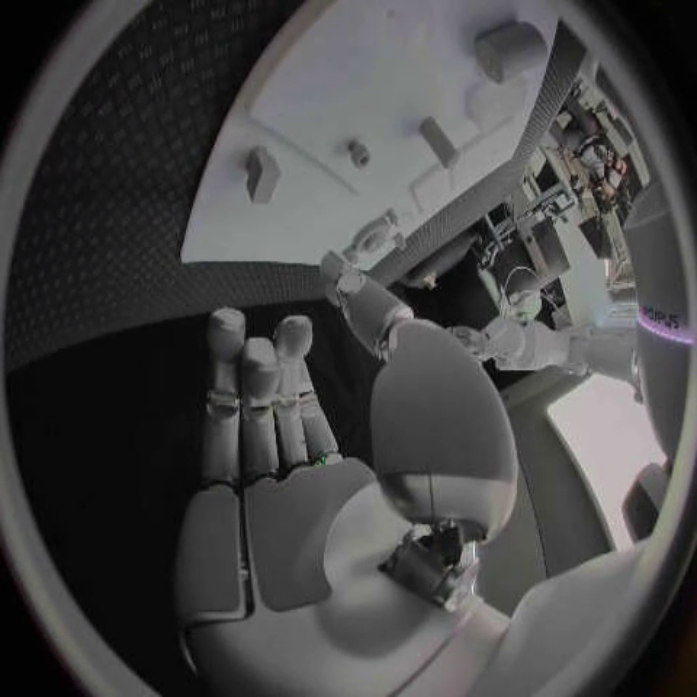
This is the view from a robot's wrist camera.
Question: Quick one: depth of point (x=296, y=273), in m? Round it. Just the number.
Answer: 0.28

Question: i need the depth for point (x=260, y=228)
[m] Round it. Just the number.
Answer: 0.16

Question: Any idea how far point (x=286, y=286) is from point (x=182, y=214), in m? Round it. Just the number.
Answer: 0.20

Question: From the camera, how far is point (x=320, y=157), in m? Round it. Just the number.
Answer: 0.11

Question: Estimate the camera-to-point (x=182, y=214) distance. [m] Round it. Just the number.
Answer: 0.10

